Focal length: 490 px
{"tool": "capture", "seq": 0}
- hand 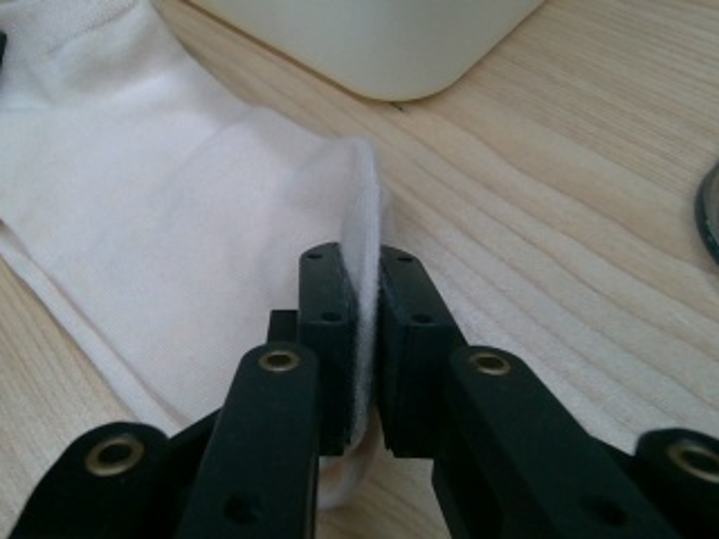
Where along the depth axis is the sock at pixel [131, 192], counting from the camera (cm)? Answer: I'd estimate 12.9 centimetres.
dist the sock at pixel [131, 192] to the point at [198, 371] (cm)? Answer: About 6.1 centimetres apart.
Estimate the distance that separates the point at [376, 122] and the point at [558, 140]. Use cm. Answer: My estimate is 5.4 centimetres.
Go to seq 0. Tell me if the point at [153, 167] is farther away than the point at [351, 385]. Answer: yes
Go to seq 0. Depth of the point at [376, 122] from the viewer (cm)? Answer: 15.3 centimetres or so.
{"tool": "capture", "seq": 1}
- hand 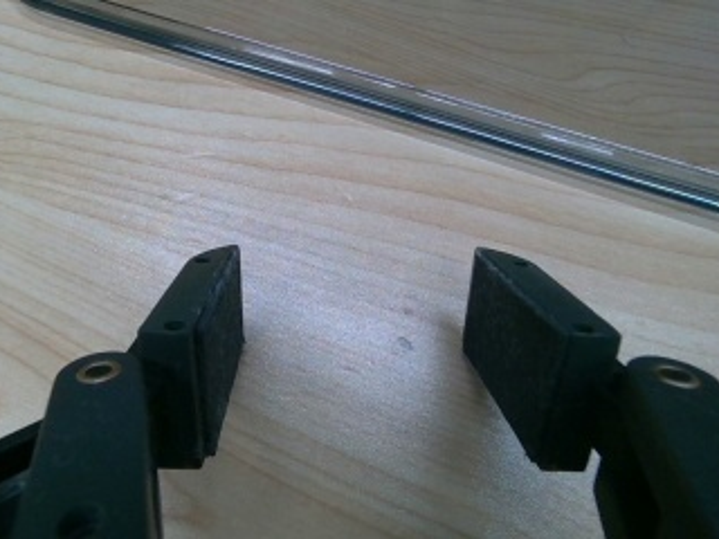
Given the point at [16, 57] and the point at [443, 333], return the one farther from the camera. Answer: The point at [16, 57] is the farther one.
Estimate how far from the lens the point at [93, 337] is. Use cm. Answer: 10.2 centimetres or so.
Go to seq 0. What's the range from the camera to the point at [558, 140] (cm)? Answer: That's 14.8 centimetres.
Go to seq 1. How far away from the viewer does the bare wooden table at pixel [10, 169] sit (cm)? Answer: 12.3 centimetres or so.
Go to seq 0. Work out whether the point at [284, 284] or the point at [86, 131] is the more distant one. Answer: The point at [86, 131] is further.
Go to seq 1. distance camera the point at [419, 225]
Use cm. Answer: Around 12.4 centimetres.
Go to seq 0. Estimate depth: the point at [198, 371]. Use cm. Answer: Close to 9.7 centimetres.
